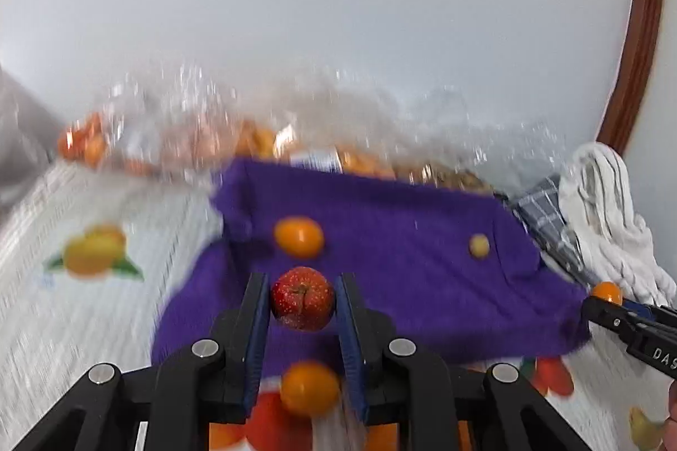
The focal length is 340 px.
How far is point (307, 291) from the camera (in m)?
0.112
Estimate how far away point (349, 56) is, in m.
0.433
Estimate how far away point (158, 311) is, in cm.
21.6
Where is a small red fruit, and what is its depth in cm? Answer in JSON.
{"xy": [302, 295], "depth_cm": 11.1}
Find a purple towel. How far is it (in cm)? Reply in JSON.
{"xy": [401, 237], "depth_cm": 34.1}
